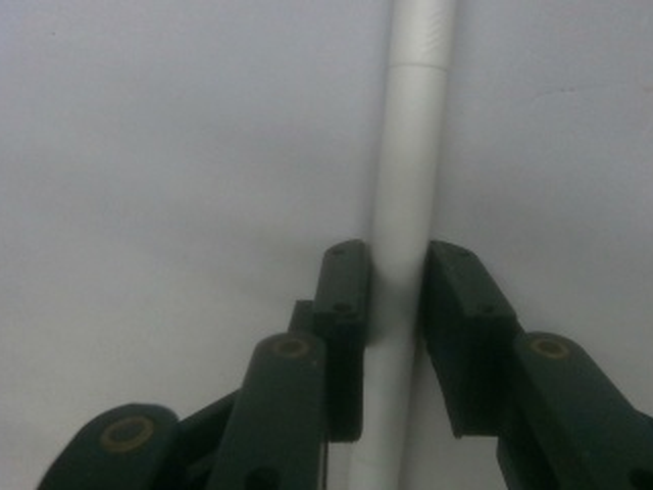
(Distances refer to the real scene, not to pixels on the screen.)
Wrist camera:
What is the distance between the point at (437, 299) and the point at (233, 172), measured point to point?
Approximately 59 mm
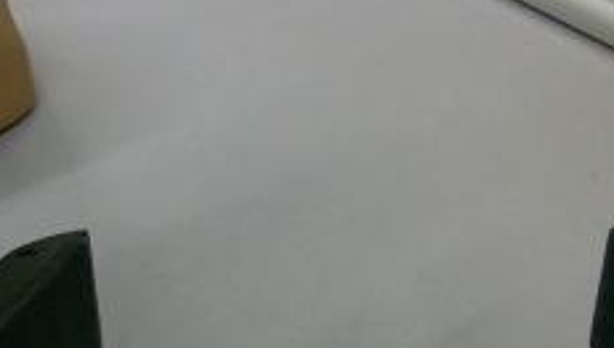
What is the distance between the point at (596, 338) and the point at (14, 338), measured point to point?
Approximately 87 mm
